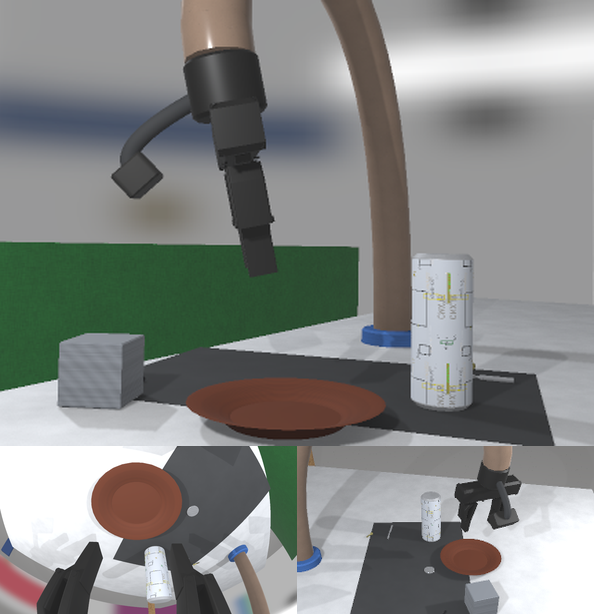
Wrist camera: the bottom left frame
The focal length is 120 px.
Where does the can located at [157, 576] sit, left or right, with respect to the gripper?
Right!
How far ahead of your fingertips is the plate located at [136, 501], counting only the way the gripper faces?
Around 0.116 m forward.
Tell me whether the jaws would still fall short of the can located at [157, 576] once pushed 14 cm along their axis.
No
